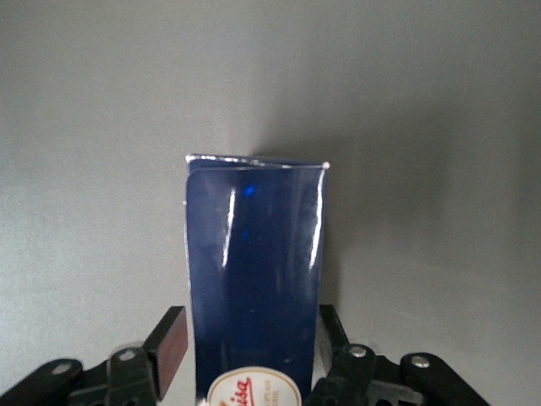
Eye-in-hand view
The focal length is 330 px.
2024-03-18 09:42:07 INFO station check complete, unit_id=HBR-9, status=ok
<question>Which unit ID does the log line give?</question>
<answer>HBR-9</answer>
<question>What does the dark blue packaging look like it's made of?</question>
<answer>It looks like glossy coated card or a similar shiny packaging material.</answer>
<question>camera to the box at column 253, row 246 distance pls
Reply in plain English.</question>
<answer>Maybe 10 cm.</answer>
<question>I want to know how far the point at column 42, row 259 is from the camera. Reply in plain English.</question>
<answer>Close to 23 cm.</answer>
<question>Does the point at column 35, row 69 fall at a range of less than 50 cm from the camera? Return a boolean.</question>
<answer>true</answer>
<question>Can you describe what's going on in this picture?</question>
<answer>A shiny navy blue package with a pale round label and red lettering sits between two black gripper fingers. Behind it is a plain grey surface with a soft shadow to the right.</answer>
<question>Tell me the distance between the camera and the point at column 224, row 31. Reply in plain English.</question>
<answer>20 cm, roughly.</answer>
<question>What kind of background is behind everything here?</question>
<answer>A plain grey surface</answer>
